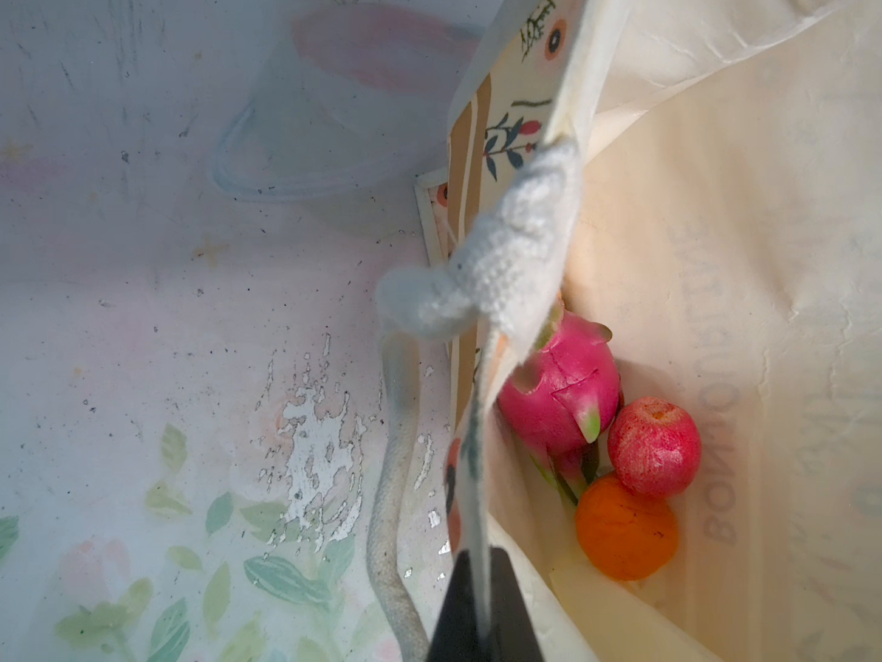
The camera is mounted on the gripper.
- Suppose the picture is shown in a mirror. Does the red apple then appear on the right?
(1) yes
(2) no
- 2
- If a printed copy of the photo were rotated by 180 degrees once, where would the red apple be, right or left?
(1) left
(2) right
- 1
